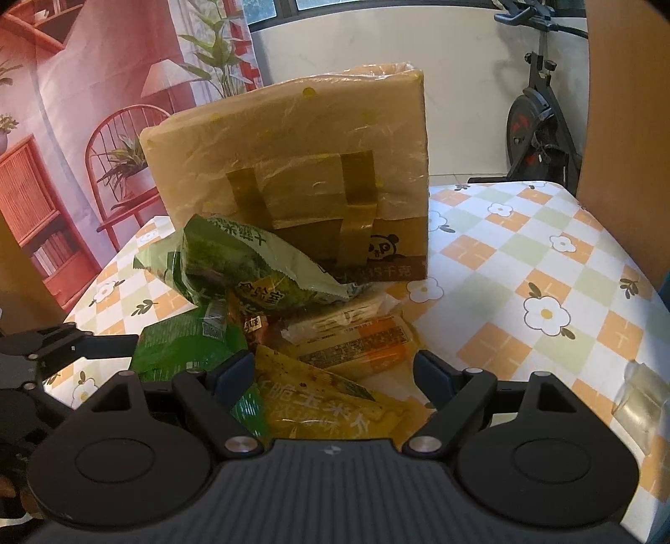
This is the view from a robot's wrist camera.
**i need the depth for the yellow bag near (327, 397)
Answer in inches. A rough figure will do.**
around 8 inches

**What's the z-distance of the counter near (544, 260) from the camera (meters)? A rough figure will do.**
around 0.32 meters

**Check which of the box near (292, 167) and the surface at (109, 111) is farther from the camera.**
the surface at (109, 111)

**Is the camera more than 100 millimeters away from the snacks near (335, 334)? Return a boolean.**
true

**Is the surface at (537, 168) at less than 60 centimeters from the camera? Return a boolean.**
false

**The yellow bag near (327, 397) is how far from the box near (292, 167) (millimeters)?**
around 197 millimeters

